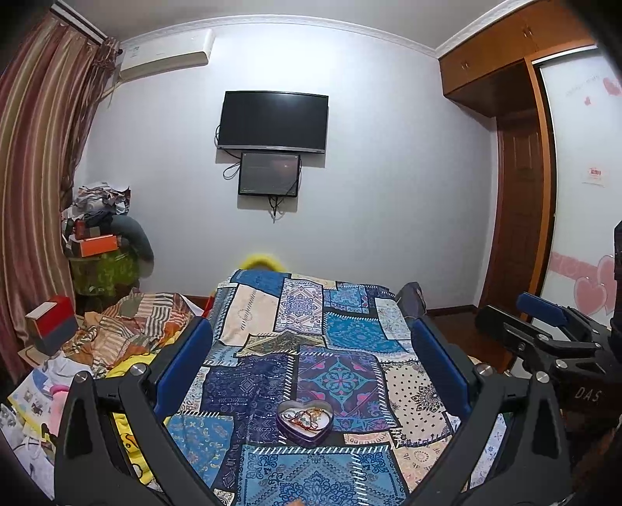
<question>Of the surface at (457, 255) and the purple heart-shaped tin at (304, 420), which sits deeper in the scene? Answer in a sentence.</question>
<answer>The more distant is the surface at (457, 255).</answer>
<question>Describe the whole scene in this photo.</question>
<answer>A gripper with black arms reaches over a bed covered in a patchwork-patterned spread, with an open heart-shaped container resting on it. Clothes and boxes are piled on the left beside a striped curtain. Two dark screens and an air conditioner are mounted on the pale walls, and there are brown wooden cupboards on the right.</answer>
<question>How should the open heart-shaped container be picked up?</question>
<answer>Keep it level, gripping its sides gently</answer>
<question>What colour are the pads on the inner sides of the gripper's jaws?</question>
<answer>Dark blue</answer>
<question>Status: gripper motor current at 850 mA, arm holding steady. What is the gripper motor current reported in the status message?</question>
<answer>850 mA</answer>
